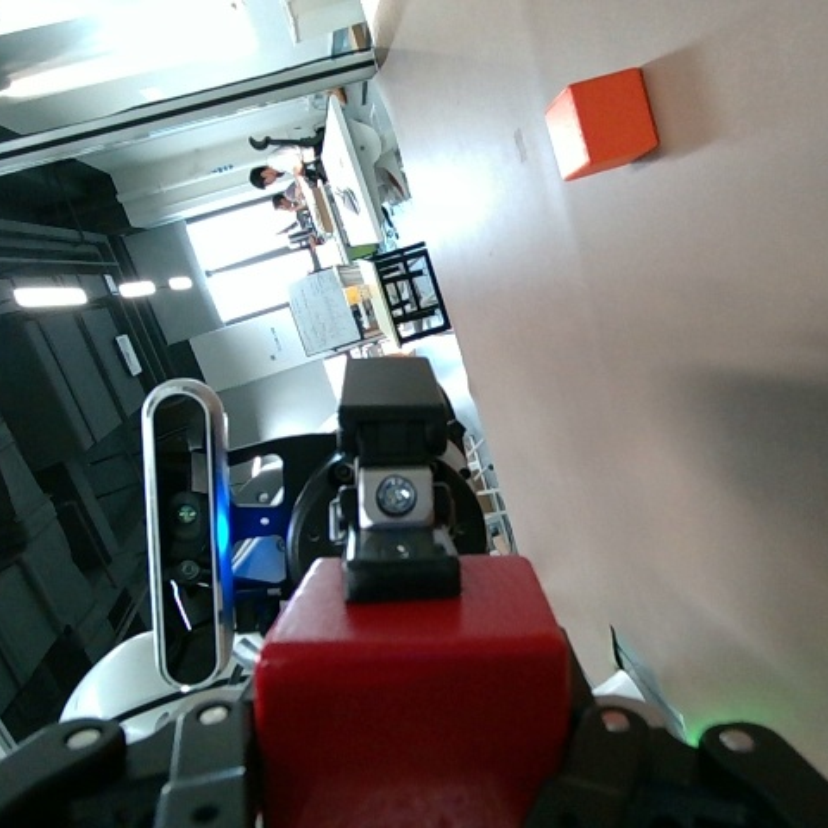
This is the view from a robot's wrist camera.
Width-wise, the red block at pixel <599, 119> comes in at 0.065 metres.
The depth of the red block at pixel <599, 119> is 0.395 metres.
